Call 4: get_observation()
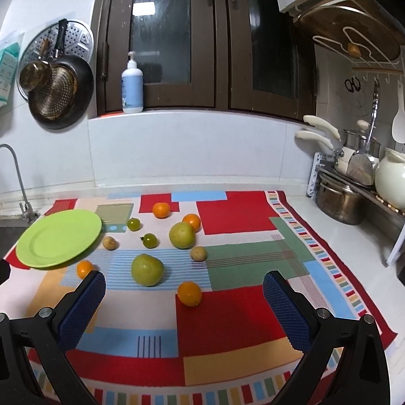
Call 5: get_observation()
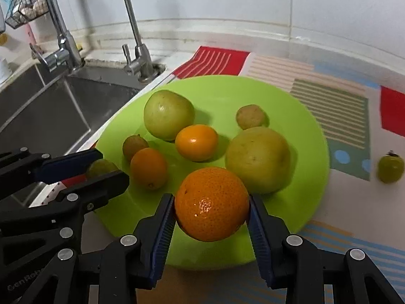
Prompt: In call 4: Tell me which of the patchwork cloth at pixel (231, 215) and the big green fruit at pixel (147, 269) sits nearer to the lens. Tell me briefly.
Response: The big green fruit is the nearer one.

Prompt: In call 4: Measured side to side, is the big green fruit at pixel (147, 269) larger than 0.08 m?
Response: Nope.

